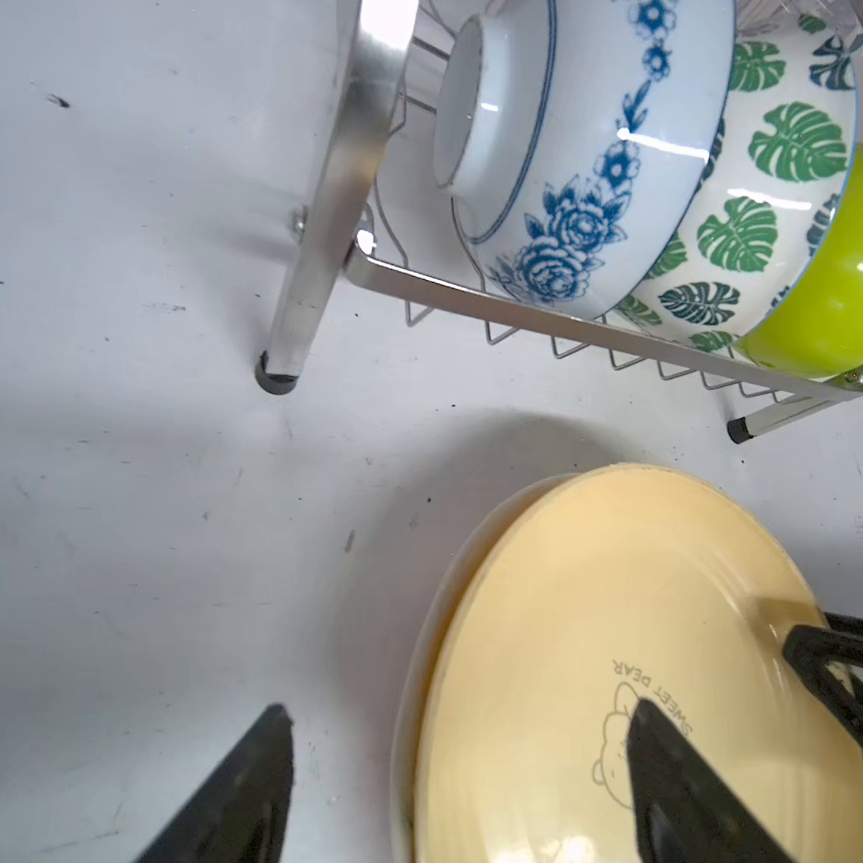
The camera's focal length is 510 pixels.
> In a selfie-style mirrored version of this photo, is the green-leaf bowl at 776,192 on the left side?
Yes
> To lose sight of the lime bowl at 862,254 as quickly as possible by panning, which way should the camera go, left or right?
Left
